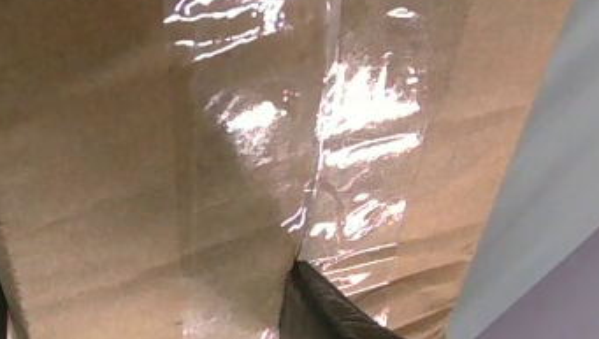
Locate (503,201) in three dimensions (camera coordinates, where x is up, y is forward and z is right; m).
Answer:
(-0.023, 0.575, 0.142)

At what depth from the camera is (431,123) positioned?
137 millimetres

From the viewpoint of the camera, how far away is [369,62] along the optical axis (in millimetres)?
120

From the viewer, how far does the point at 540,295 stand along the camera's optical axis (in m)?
0.812

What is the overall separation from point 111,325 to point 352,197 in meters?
0.049

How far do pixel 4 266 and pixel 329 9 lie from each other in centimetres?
6.1

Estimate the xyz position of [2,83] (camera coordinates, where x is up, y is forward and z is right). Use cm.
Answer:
(1.1, 8.8, -3.6)

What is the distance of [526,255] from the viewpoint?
0.700m

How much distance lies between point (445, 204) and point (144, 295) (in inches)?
2.46

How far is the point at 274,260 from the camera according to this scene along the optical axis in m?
0.139

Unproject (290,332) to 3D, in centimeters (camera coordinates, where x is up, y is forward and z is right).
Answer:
(-2.8, 13.3, -0.2)

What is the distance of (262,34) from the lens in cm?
10.5

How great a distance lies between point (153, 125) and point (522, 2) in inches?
2.53

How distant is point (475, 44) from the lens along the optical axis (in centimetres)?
13.0

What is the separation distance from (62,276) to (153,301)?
2.0cm

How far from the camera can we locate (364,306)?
0.164 m

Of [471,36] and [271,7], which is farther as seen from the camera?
[471,36]

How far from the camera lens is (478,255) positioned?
620 mm
